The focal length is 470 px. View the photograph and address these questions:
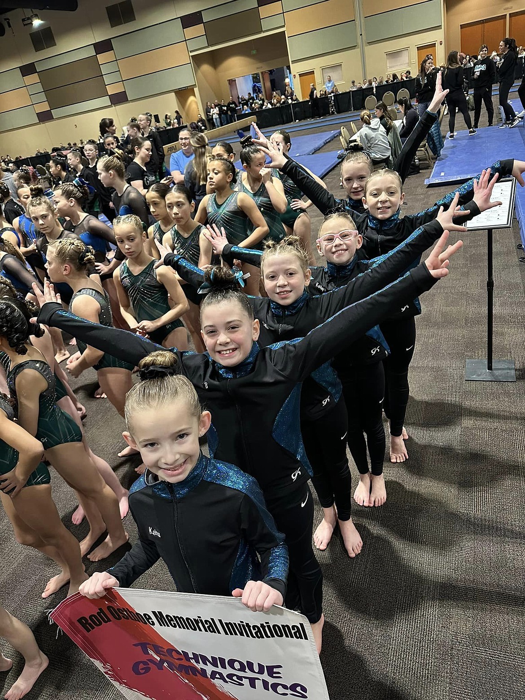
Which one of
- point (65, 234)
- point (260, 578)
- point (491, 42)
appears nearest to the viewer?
point (260, 578)

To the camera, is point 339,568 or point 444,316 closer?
point 339,568

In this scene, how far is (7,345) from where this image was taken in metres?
2.05

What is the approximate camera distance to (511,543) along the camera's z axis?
2.27 m

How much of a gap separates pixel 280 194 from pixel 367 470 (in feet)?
7.61

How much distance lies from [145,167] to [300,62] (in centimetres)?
1933

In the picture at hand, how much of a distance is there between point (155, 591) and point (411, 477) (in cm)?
189

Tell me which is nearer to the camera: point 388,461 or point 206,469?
point 206,469

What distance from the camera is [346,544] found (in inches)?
95.0

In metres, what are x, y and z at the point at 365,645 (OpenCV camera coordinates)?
(0.44, 1.25, 1.99)

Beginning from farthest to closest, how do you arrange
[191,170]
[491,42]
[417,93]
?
1. [491,42]
2. [417,93]
3. [191,170]

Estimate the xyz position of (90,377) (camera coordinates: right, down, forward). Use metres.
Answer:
(-1.80, 0.29, 4.95)

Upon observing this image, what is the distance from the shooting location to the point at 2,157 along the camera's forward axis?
2677 centimetres

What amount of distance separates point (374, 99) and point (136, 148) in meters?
5.77

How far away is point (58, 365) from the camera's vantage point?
273 cm

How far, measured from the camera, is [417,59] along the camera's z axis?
20.5 meters

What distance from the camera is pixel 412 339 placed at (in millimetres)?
2627

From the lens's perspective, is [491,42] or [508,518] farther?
[491,42]

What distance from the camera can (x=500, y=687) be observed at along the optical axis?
175 centimetres

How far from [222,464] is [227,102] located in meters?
28.8

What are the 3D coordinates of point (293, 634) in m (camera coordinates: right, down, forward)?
(0.08, 0.72, 1.19)

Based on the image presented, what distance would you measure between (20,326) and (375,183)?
186 centimetres

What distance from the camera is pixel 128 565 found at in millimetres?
1447
